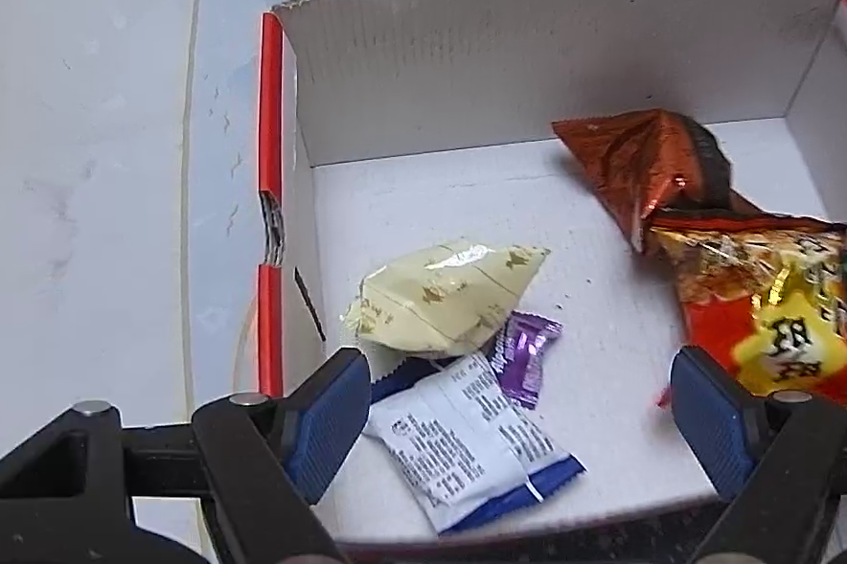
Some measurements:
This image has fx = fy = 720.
### Would the pale yellow packet at 443,295 go between two walls 2 cm apart? Return a boolean.
false

### Compute the depth of the pale yellow packet at 443,295 in camera coordinates.
26.5 cm

### Would you say the white cardboard box at 538,52 or the white-and-blue packet at 471,448 is farther from the camera?
the white cardboard box

### Of the red-and-yellow bag at 777,308 and the brown foil bag at 648,161, which lies nearer to the camera?
the red-and-yellow bag

### How long is the pale yellow packet at 443,295 in actual size?
6.3 cm

### Hey, which is nearer the camera, the purple candy at 523,342 or the white table at 80,147?
the purple candy

